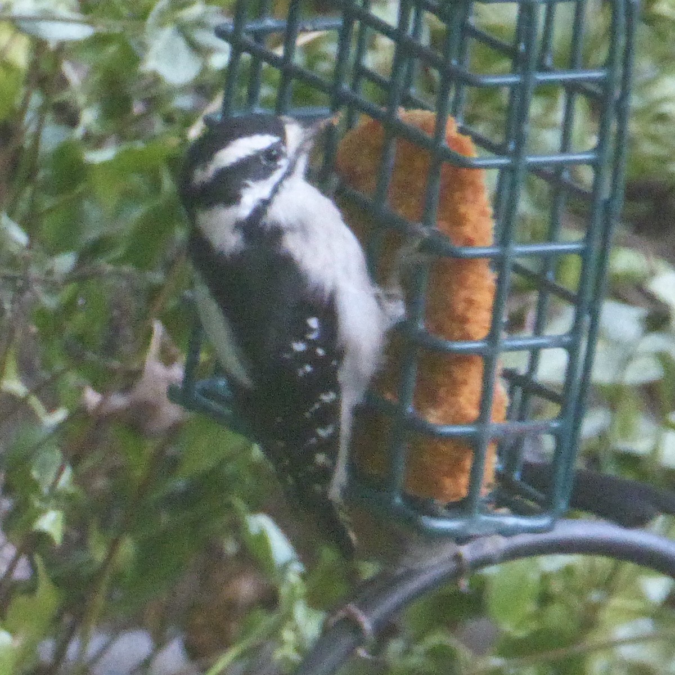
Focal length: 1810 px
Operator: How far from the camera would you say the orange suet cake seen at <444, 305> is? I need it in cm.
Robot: around 55.3 cm
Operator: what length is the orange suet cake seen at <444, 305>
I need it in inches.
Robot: around 4.7 in
